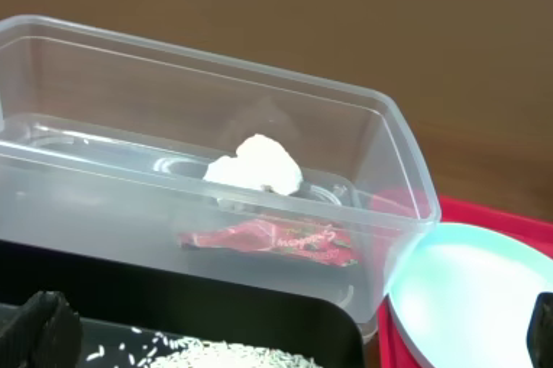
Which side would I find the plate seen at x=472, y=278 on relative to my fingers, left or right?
Right.
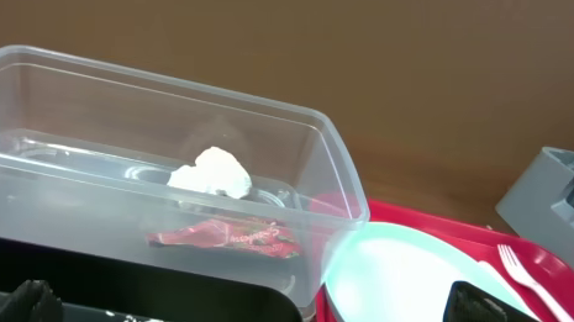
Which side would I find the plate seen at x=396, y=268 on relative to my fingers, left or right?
Right.
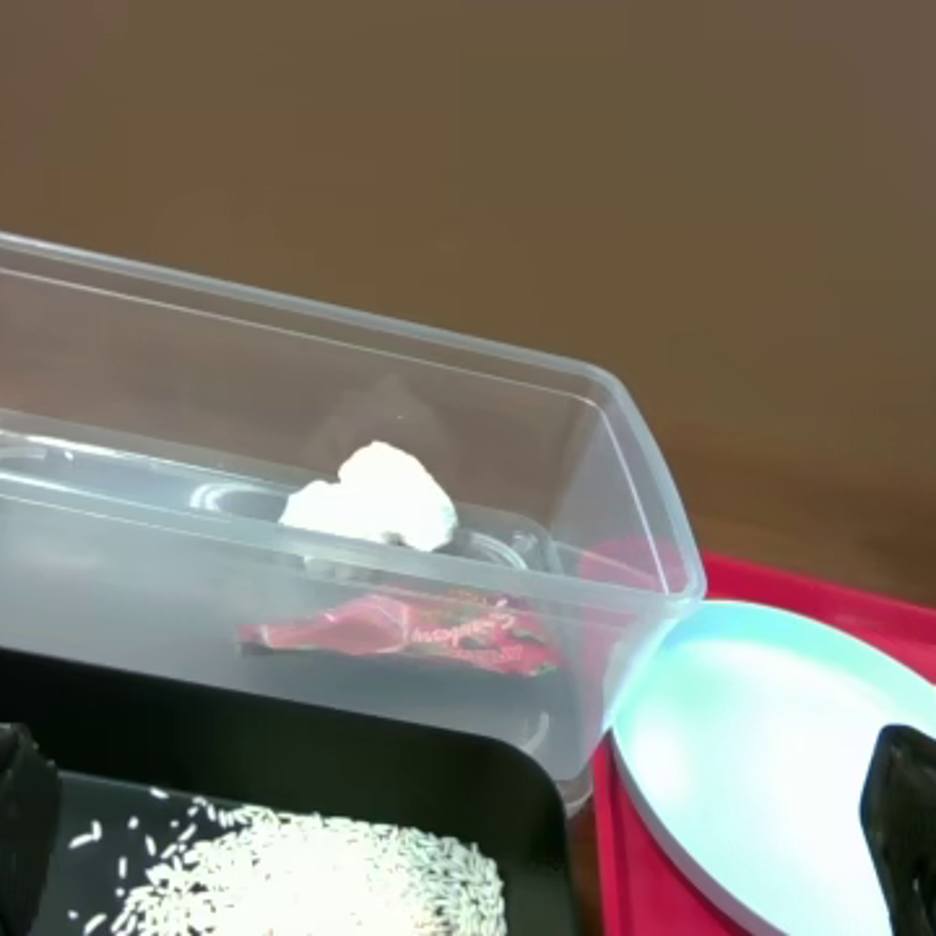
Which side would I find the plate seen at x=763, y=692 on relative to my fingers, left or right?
Right.
